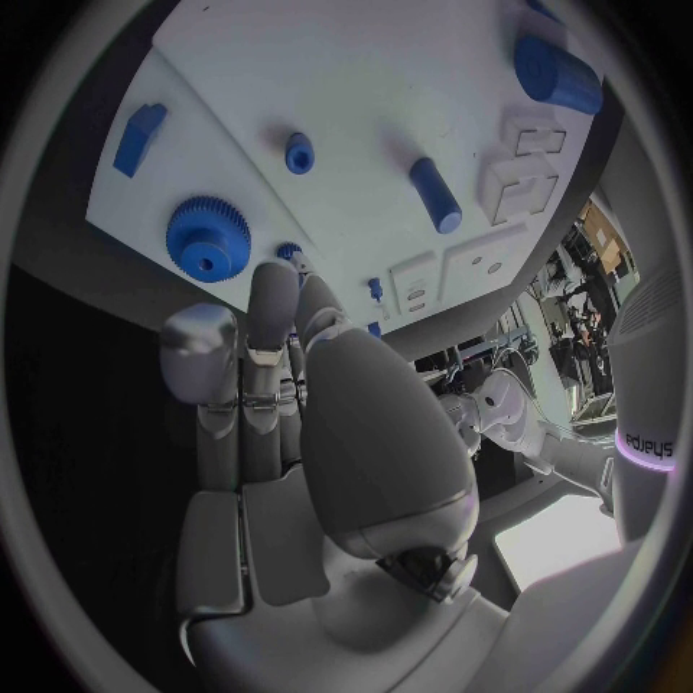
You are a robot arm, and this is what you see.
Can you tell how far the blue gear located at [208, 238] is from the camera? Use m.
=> 0.09 meters.
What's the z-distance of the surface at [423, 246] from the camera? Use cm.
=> 17 centimeters.
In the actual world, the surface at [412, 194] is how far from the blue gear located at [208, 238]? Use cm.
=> 13 centimeters.
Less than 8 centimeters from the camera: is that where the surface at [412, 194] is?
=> No.
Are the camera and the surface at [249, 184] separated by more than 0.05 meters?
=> Yes.
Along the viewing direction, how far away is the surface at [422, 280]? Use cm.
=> 21 centimeters.
